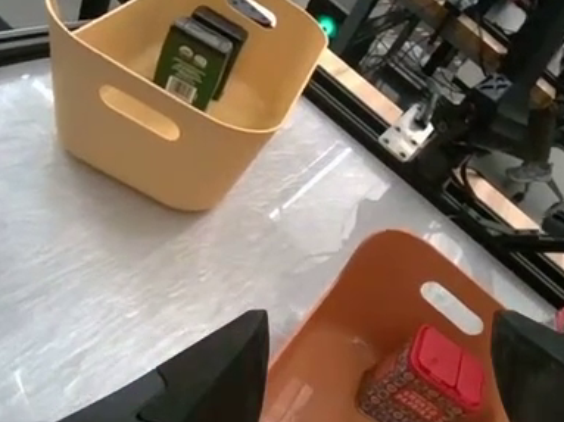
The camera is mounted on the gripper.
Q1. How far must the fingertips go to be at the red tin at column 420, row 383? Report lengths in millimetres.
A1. Roughly 253 mm.

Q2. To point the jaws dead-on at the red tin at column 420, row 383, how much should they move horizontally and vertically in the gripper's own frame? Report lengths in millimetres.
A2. Right 46 mm, then down 152 mm.

